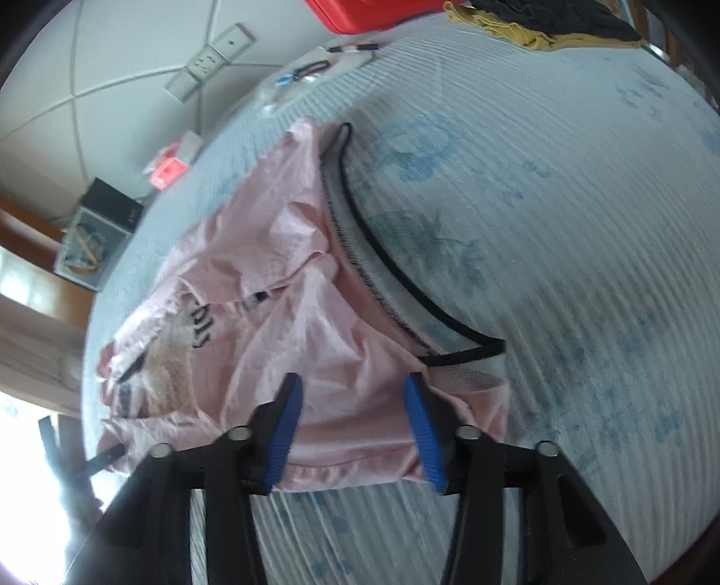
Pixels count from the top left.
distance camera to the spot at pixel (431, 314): 13.4cm
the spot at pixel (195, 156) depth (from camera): 41.6cm
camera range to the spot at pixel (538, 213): 12.3cm
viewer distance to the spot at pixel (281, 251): 17.7cm
